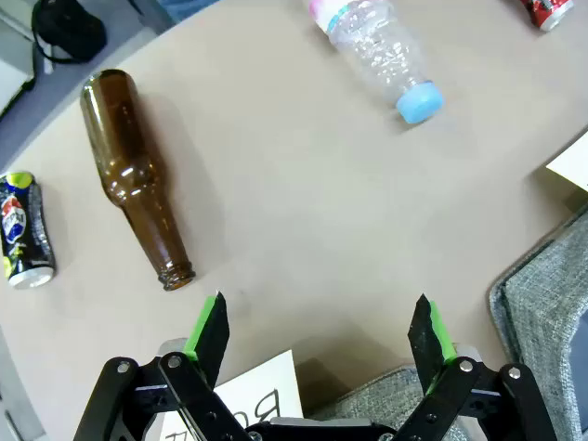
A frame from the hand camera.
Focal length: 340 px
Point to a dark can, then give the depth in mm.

(22, 229), 248 millimetres

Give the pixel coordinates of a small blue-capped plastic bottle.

(376, 53)

